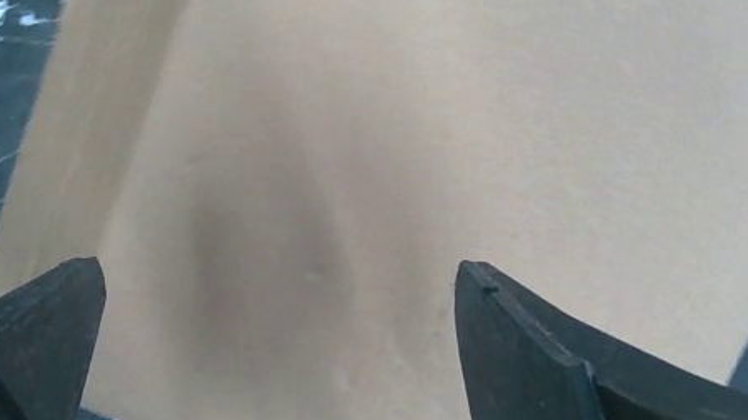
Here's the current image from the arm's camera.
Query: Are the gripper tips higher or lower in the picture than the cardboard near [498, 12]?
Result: Lower
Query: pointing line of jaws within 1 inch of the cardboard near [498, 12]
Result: No
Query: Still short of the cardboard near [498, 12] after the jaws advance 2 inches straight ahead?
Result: Yes
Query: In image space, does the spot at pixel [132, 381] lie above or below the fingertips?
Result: Below
